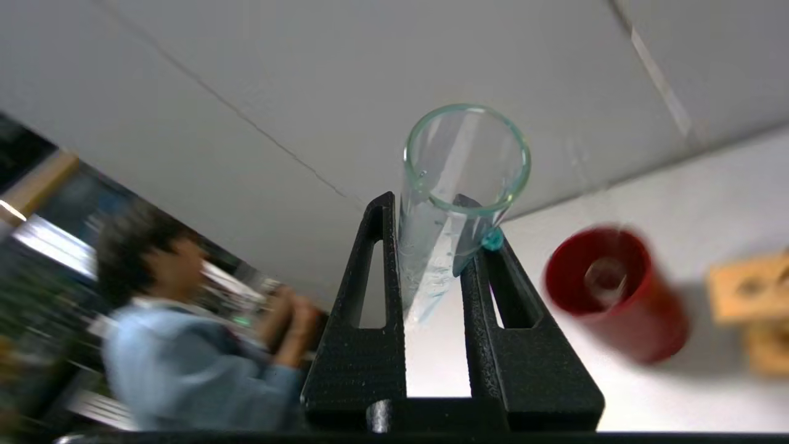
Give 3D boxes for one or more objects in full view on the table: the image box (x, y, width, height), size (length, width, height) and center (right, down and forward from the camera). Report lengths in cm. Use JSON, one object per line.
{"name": "red cup", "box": [545, 226, 144, 137], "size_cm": [7.7, 7.5, 9.0], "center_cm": [18.3, 6.2, 31.7]}

